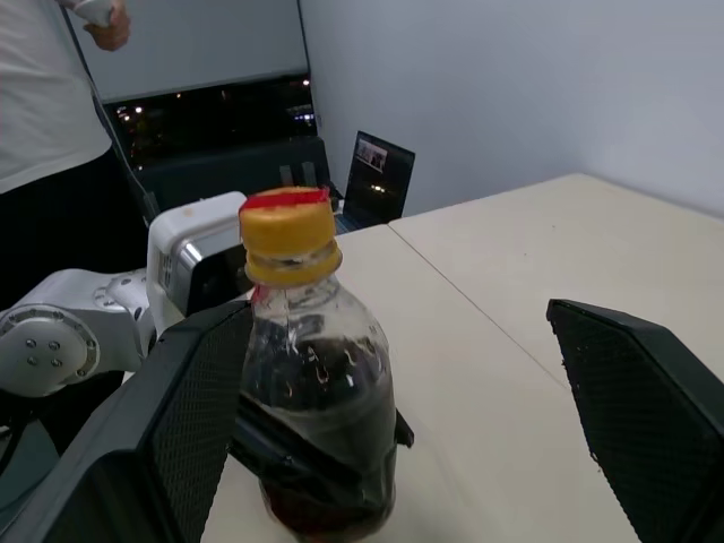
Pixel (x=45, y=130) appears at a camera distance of 0.738 m.
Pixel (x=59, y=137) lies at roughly 0.757 m from the camera.
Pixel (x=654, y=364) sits 0.069 m from the camera.
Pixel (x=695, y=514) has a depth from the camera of 0.064 m.
